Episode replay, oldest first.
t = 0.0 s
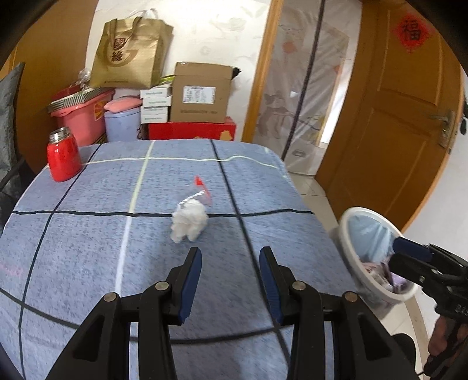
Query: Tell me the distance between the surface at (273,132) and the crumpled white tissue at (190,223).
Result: Roughly 124.6 centimeters.
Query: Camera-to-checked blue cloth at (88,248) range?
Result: Roughly 16.6 centimeters.
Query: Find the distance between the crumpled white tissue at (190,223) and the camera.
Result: Roughly 19.7 centimeters.
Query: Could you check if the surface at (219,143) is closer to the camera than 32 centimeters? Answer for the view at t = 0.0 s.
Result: No.
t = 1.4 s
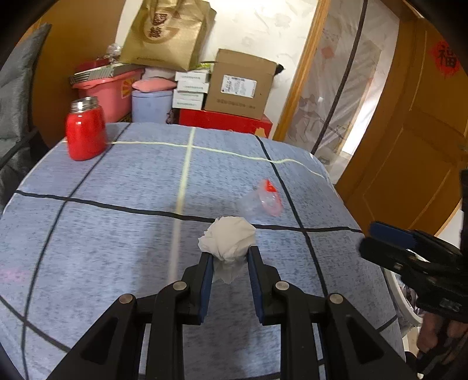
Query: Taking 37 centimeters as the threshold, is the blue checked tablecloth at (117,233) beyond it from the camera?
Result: No.
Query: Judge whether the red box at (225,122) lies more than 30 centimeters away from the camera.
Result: Yes.
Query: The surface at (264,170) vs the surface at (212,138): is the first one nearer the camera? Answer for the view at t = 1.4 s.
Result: Yes.
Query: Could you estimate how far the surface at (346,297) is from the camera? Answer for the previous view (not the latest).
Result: Roughly 6.1 centimeters.
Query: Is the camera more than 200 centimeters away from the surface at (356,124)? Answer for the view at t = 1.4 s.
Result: No.
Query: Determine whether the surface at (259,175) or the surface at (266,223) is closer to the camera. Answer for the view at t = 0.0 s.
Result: The surface at (266,223).
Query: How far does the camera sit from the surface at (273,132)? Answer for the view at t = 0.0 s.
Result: Roughly 124.8 centimeters.
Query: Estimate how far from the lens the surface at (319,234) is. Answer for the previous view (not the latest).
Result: Roughly 25.7 centimeters.
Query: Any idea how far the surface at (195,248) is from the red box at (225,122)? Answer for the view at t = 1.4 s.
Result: Roughly 62.9 centimeters.
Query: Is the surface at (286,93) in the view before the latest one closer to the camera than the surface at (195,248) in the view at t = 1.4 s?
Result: No.
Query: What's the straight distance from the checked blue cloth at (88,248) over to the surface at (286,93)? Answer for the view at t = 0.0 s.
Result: Roughly 133.8 centimeters.
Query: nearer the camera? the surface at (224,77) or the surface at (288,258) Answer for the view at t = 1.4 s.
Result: The surface at (288,258).
